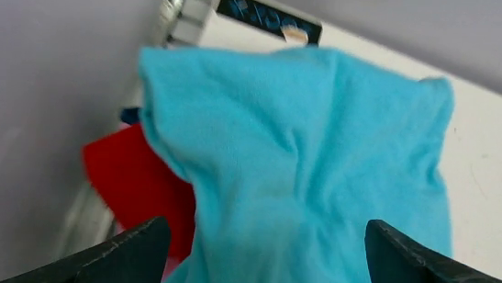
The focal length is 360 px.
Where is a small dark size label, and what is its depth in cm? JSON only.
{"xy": [235, 5], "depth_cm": 36.2}
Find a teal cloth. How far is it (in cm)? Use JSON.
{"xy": [298, 145], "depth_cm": 18.1}
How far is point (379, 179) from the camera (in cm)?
20.5
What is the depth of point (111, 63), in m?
0.292
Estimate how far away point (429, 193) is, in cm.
22.3
